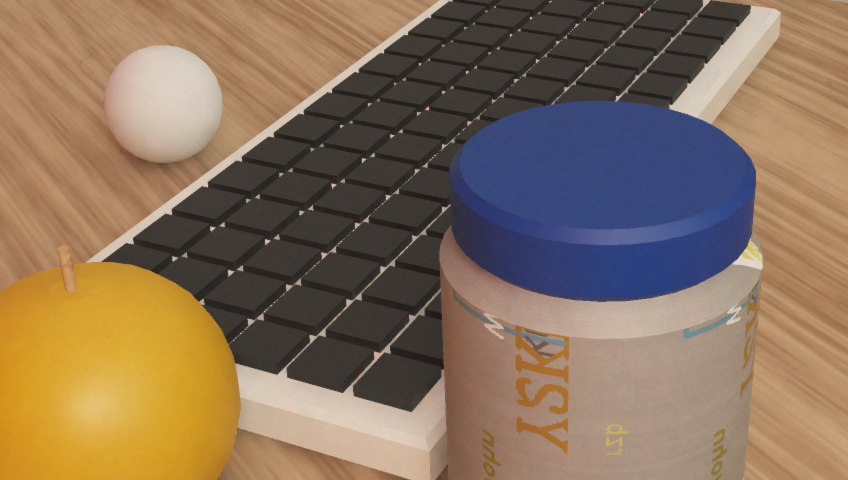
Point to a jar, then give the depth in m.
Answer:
[599,297], 0.262 m

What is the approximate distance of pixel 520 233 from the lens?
26.1 centimetres

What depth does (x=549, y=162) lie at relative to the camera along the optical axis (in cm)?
28.0

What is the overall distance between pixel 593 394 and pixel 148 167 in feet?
0.88

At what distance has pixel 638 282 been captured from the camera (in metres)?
0.26

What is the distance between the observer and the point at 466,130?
477 millimetres

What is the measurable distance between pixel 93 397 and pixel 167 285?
0.04 metres

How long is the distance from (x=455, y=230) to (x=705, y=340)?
5.1 centimetres

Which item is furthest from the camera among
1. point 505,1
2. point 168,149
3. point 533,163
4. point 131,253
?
point 505,1

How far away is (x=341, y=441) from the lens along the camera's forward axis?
35.2cm

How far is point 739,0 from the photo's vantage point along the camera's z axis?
61.6cm

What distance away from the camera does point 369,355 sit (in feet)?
1.20

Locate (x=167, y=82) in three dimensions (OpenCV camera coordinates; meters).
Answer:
(-0.084, -0.052, 0.479)

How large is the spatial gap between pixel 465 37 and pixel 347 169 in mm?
111

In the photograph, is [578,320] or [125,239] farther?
[125,239]

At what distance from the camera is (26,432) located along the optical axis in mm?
298

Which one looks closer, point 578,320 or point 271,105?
point 578,320

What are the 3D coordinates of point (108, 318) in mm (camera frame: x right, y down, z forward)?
(-66, 16, 307)
